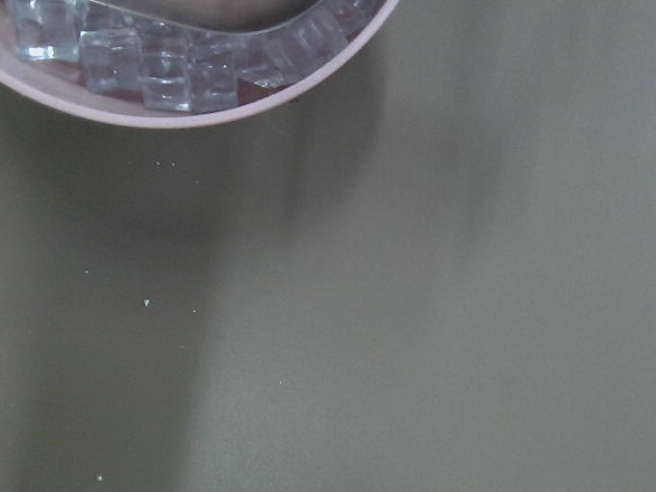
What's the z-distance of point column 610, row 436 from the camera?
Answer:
11.7 inches
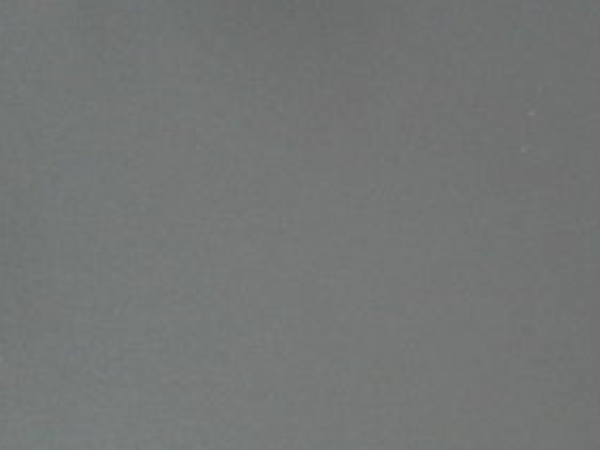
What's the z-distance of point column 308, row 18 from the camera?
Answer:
12.5 inches
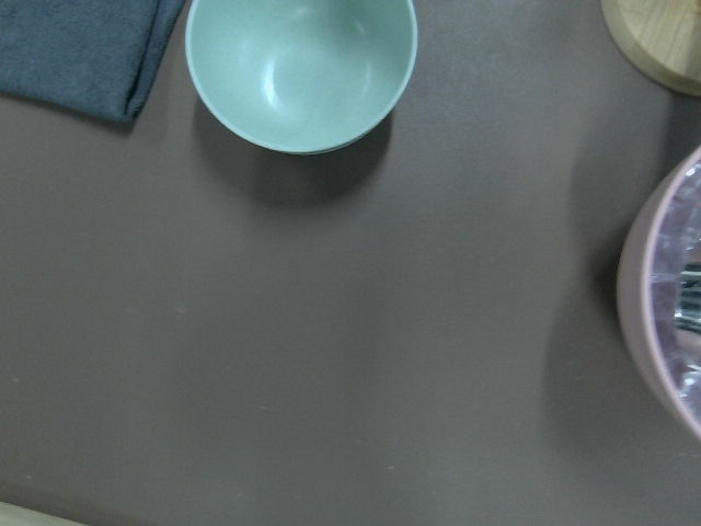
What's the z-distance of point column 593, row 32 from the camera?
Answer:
13.4 inches
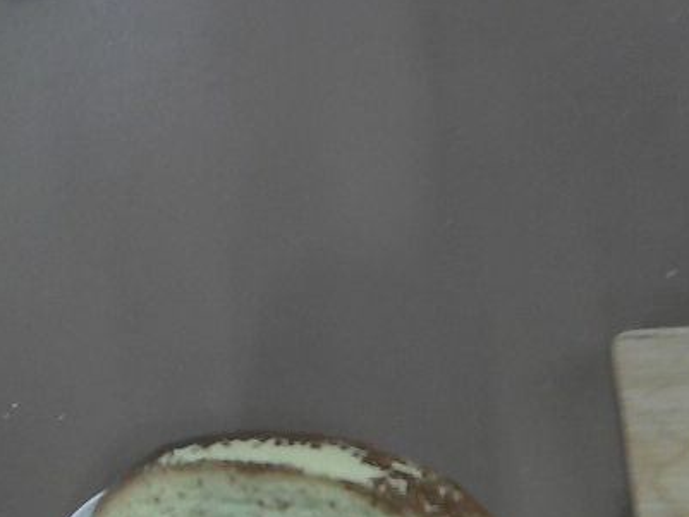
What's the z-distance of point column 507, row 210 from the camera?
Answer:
11.4 inches
